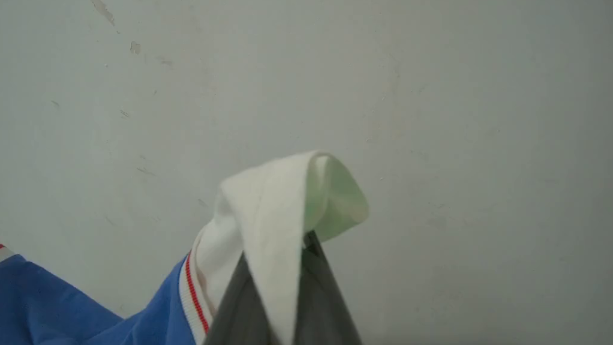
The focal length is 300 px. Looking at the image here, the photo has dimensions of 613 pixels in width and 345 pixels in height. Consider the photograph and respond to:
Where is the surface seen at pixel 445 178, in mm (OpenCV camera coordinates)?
(176, 8, 392)

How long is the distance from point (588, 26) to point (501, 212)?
223 millimetres

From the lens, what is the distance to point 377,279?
48.1 centimetres

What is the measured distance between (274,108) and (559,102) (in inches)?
12.68

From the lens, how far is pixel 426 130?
371 mm

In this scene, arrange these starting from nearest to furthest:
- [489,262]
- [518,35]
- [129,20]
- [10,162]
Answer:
[518,35] → [129,20] → [489,262] → [10,162]

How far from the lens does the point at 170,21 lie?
1.195 feet

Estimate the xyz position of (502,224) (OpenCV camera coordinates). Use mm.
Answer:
(257, 69, 407)

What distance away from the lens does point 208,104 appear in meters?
0.401

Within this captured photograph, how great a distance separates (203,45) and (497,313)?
0.579m

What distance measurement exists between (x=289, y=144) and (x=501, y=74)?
25.5 cm

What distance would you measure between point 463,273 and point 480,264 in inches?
1.04

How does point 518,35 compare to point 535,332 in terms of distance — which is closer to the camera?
point 518,35

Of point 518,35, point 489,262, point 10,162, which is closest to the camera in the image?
point 518,35

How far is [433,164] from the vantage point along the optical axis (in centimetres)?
38.7

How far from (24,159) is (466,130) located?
71.0cm

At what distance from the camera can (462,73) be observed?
0.338m

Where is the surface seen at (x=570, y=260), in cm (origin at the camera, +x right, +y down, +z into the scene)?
(35.4, 11.9, 41.3)

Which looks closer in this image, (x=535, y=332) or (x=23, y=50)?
(x=23, y=50)

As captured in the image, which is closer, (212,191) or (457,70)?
(457,70)

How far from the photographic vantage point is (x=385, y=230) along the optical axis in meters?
0.440

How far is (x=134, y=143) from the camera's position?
443 millimetres

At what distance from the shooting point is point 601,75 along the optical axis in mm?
315
